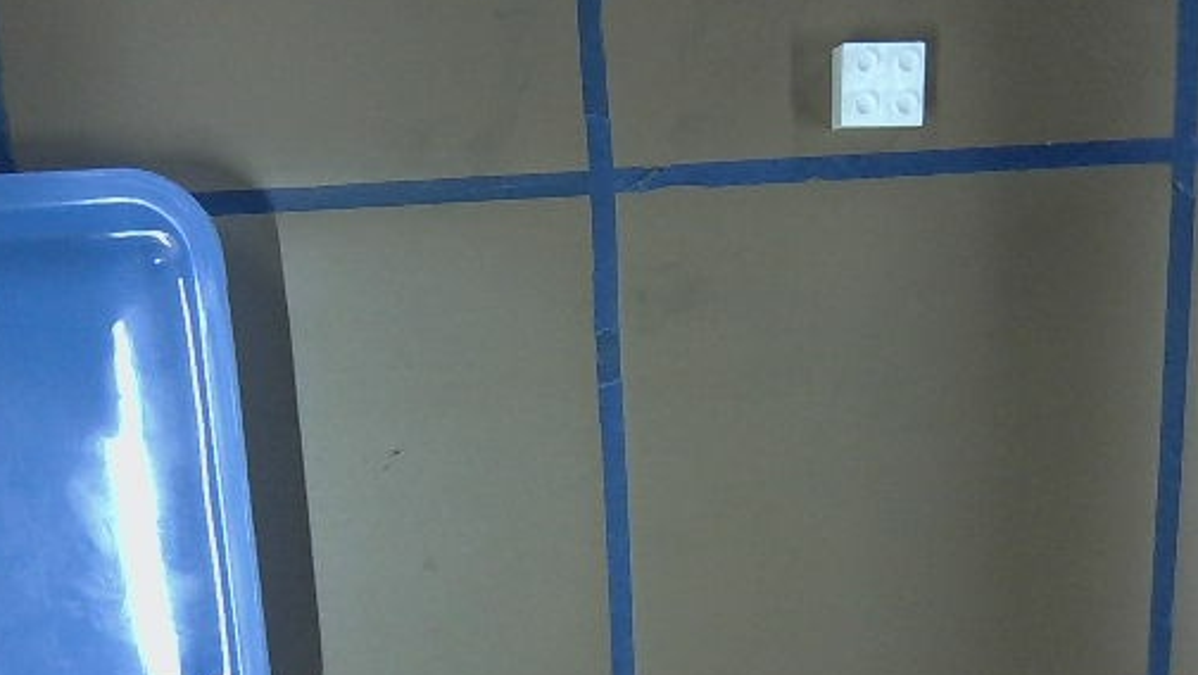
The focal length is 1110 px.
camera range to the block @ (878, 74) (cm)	42.6
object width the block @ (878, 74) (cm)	3.5
